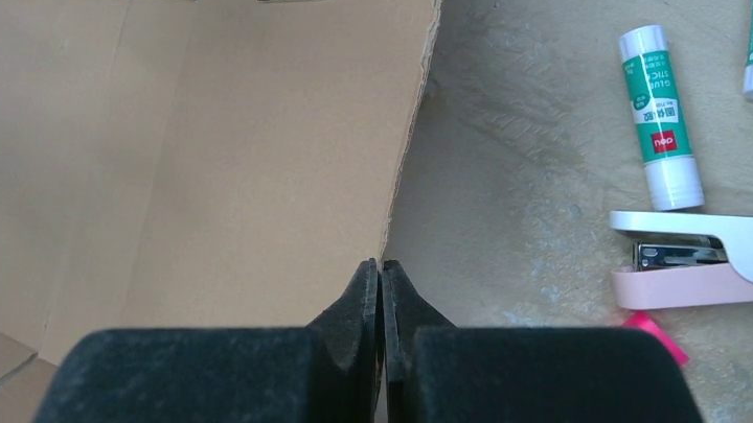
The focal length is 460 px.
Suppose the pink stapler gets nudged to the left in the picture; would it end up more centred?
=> Yes
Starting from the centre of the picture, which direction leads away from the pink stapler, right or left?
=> Left
